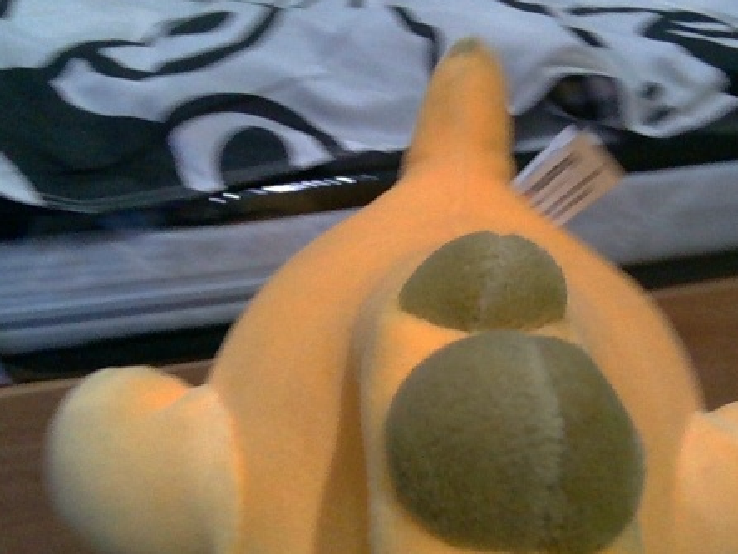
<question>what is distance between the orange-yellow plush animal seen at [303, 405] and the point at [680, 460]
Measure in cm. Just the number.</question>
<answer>7.6</answer>
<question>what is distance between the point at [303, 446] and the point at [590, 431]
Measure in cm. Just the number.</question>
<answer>7.3</answer>
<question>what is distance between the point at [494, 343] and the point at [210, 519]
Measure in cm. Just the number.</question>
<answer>8.4</answer>
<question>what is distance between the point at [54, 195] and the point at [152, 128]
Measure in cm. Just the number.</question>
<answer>4.7</answer>
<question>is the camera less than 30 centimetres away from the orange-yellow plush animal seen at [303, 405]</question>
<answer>Yes</answer>
